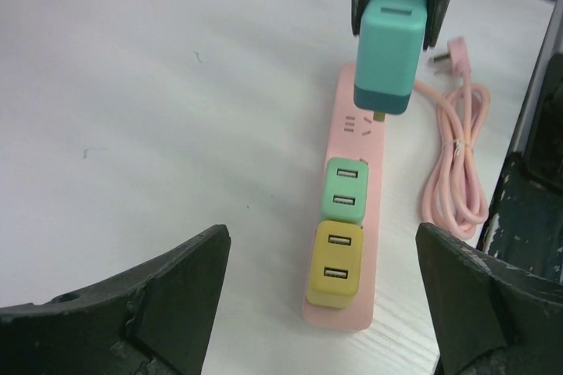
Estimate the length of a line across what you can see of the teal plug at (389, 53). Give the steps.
Physical size ≈ 2.5 cm
Edges: (358, 48), (418, 59)
Size in the image = √((418 − 358)² + (59 − 48)²) = 61 px
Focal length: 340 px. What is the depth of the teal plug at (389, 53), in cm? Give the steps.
Distance = focal length × physical size / size in the image = 340 × 2.5 / 61 = 13.9 cm
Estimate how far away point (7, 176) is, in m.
0.25
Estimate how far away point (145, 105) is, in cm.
29.4
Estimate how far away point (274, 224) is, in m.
0.26
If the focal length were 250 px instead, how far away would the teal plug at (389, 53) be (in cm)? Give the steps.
Distance = focal length × physical size / size in the image = 250 × 2.5 / 61 = 10.2 cm
